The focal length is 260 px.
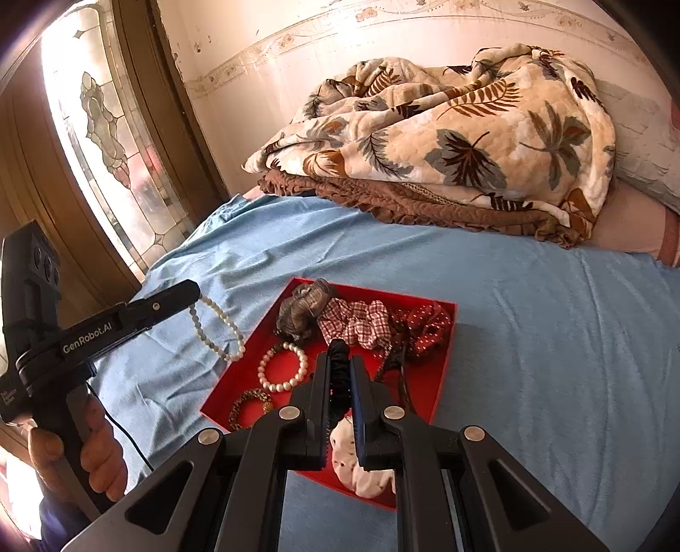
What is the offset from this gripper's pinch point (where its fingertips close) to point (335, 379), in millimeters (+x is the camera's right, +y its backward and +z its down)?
(-1, 15, 3)

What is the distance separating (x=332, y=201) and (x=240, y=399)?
0.445 meters

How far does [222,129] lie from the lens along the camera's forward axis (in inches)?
36.36

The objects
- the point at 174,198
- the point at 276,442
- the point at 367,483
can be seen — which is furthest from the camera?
the point at 174,198

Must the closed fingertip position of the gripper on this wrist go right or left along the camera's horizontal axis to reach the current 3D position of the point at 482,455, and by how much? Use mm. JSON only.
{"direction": "right", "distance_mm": 40}

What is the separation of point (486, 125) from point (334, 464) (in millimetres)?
509

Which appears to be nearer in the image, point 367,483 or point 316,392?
point 316,392

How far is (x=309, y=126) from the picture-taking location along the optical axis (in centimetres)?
55.6

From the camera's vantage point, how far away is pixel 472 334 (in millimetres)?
289

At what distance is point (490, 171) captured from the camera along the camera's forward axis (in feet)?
1.106

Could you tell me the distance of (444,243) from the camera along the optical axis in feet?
1.390

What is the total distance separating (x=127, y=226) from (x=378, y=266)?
94.9 cm

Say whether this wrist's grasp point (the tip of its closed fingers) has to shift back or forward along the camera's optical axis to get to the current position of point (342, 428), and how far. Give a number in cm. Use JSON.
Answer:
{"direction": "forward", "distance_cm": 8.2}

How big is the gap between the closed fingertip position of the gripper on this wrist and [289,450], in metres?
0.067

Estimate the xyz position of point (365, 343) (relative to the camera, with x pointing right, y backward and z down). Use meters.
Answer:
(0.032, -0.276, 0.054)

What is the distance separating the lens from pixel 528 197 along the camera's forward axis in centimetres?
34.8

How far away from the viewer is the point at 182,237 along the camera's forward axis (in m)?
0.979

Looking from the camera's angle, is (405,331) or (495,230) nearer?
(405,331)

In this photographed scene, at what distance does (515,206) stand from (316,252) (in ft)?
1.264

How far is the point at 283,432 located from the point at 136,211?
42.77 inches

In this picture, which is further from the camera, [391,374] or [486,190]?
[486,190]

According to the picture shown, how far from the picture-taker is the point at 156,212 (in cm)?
83.9

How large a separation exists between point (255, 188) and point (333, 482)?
0.873 metres

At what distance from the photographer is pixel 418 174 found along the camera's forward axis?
0.409m

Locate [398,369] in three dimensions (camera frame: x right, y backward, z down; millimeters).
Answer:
(65, -255, 79)

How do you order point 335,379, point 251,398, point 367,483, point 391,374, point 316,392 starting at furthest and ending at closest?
1. point 251,398
2. point 391,374
3. point 367,483
4. point 335,379
5. point 316,392

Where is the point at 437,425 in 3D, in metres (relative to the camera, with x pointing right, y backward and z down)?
(0.103, -0.226, 0.134)
